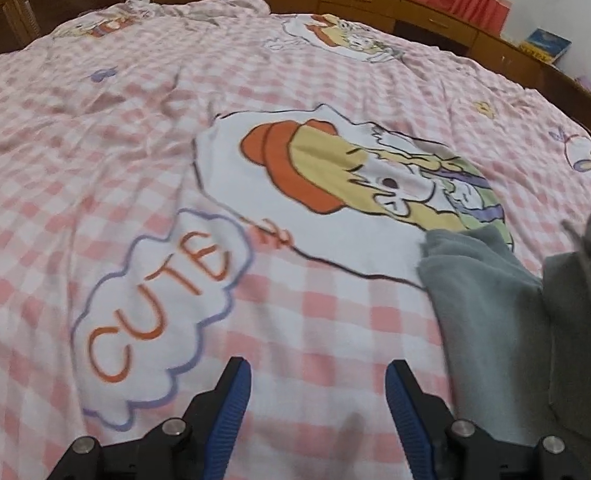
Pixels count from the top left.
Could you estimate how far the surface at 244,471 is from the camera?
11.4 cm
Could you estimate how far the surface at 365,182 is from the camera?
26.7 cm
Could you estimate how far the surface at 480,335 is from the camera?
16.5 cm
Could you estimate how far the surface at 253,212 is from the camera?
21.1 cm
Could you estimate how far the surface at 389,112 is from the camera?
41.2 cm
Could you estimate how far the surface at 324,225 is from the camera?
21.5 cm
